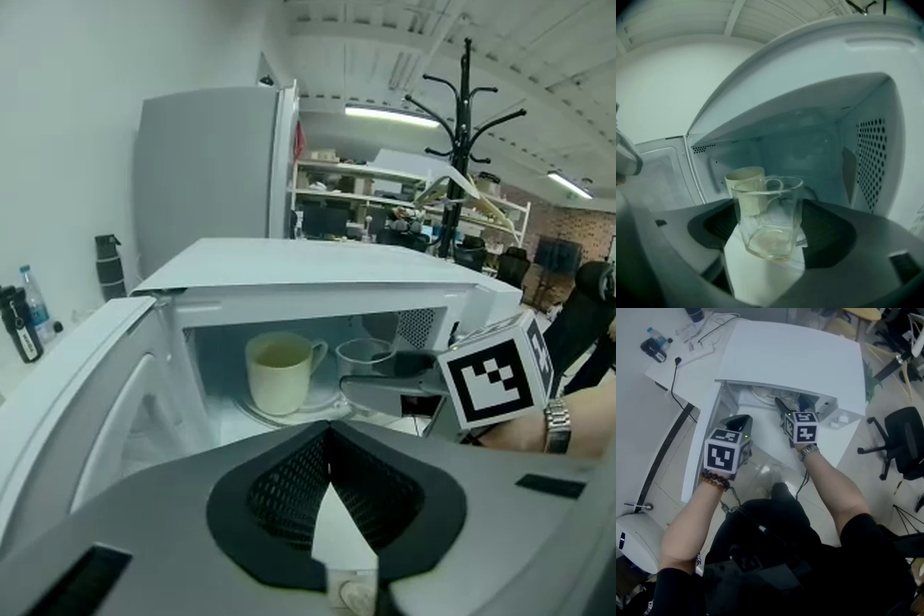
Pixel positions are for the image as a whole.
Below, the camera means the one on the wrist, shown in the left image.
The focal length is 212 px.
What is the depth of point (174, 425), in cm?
12.2
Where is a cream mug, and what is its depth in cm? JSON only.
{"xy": [280, 373], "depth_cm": 23.5}
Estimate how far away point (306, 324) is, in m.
0.483
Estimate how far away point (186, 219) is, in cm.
61.2
